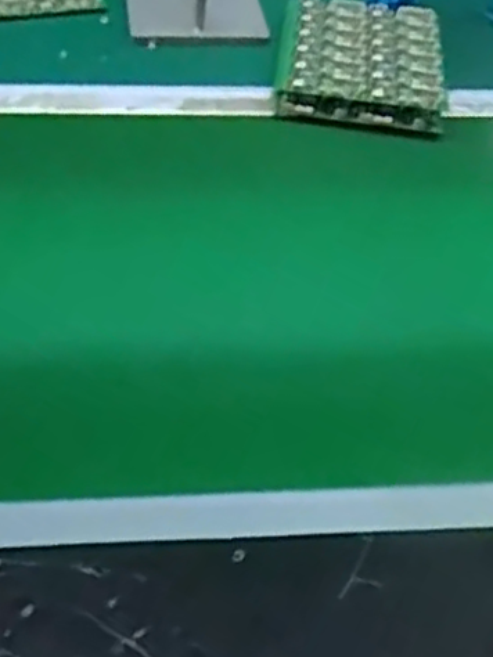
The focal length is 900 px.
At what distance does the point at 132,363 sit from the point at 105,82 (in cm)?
28.5

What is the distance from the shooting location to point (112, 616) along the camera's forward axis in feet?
1.599

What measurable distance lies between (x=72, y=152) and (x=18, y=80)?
110 millimetres

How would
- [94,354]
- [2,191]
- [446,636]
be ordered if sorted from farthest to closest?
[94,354] > [2,191] > [446,636]

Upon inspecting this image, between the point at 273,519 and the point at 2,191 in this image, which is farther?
the point at 2,191

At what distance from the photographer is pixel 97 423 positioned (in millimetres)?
926

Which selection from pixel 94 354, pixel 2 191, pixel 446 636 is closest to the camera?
pixel 446 636

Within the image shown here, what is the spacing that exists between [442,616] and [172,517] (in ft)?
0.533

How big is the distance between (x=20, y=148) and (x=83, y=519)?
41.0 cm

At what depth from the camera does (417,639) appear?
501 millimetres

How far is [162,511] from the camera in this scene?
0.540 metres

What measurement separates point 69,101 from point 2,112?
0.071m

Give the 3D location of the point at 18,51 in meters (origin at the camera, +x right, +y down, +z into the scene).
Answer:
(-0.226, -0.275, 0.886)

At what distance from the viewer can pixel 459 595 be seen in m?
0.518

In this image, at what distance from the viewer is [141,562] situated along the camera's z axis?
511 millimetres

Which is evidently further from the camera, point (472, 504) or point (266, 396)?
point (266, 396)

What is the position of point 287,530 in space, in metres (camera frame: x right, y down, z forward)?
(0.024, 0.119, 0.535)

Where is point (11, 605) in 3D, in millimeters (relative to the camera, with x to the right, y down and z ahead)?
(-127, 149, 487)

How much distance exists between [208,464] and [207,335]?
0.477 ft

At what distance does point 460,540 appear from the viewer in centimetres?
53.9

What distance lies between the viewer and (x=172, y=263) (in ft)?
3.033

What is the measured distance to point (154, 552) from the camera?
517mm

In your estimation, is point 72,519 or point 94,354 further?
point 94,354
